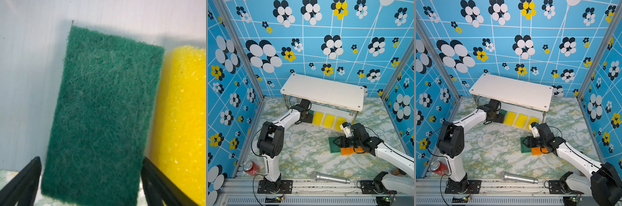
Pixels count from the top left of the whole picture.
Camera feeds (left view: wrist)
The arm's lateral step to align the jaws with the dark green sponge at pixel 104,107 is 1.2 cm to the right.
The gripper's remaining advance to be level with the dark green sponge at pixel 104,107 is 0.9 cm.
